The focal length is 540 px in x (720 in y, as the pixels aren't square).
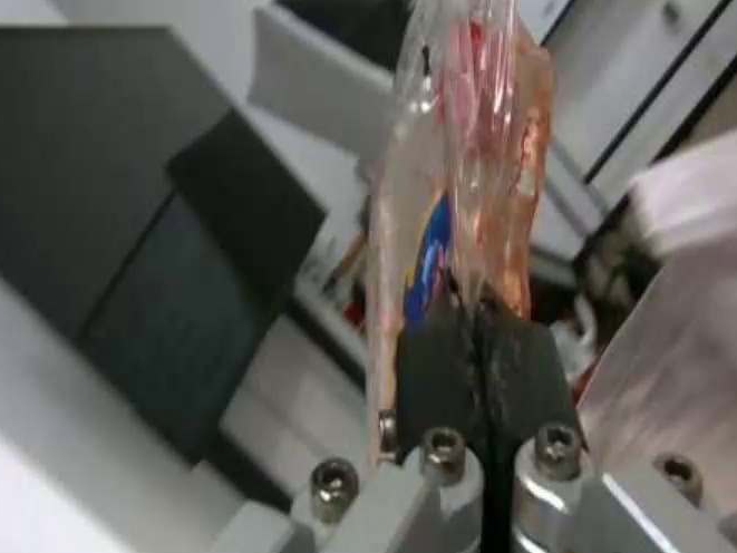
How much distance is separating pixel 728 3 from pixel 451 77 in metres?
2.991

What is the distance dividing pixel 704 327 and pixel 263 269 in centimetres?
106.0

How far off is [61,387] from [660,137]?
2.697 meters

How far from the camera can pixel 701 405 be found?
0.291 meters

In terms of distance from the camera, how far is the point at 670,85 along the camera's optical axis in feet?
8.422

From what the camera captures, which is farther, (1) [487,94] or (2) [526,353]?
(1) [487,94]

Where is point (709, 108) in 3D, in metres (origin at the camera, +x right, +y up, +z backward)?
(1.694, 0.627, -2.560)

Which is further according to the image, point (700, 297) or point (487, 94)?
point (700, 297)

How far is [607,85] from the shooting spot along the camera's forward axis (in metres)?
2.615

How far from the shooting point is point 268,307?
1.189 metres

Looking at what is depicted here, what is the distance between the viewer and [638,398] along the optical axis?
0.946 ft

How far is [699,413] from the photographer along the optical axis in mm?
293

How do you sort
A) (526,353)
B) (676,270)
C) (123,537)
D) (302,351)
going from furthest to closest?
(302,351), (123,537), (676,270), (526,353)

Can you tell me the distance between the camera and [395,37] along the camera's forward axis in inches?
66.20

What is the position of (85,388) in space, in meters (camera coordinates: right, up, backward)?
(-0.478, -0.144, -0.953)

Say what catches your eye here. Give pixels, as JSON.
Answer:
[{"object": "tray", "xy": [463, 165]}]

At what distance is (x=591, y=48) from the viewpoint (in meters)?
2.574
